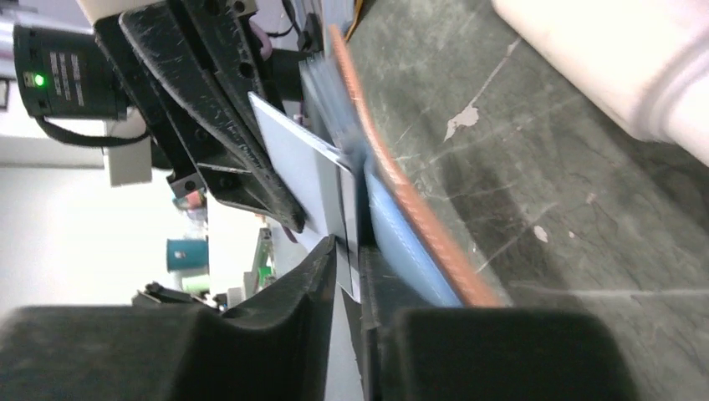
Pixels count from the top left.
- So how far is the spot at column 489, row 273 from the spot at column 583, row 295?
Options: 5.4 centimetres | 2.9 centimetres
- 5.4 centimetres
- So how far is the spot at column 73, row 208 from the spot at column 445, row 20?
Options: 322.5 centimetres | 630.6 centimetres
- 322.5 centimetres
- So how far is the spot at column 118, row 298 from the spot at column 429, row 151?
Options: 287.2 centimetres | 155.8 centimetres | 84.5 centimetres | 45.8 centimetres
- 287.2 centimetres
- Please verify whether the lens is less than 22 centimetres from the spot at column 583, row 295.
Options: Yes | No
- Yes
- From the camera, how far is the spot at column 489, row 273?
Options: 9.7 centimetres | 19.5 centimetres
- 19.5 centimetres
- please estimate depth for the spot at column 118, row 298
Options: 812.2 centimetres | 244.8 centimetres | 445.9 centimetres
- 244.8 centimetres
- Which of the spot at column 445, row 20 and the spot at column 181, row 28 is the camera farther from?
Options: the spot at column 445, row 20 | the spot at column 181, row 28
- the spot at column 445, row 20
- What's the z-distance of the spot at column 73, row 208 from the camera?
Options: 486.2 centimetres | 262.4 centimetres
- 262.4 centimetres
